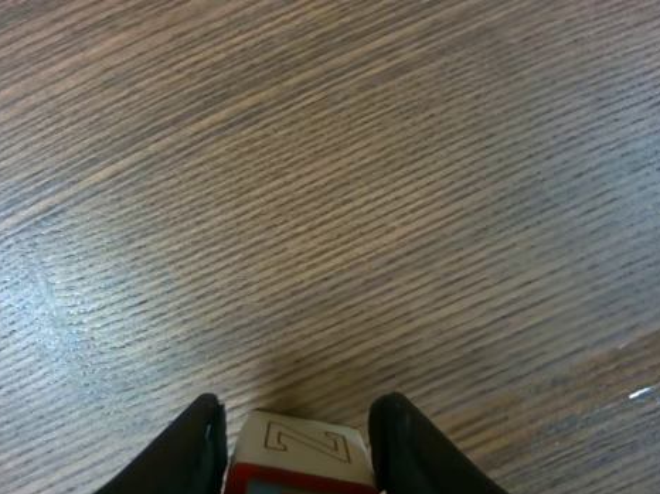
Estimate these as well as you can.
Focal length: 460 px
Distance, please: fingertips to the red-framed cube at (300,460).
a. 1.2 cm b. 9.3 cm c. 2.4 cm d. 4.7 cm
a
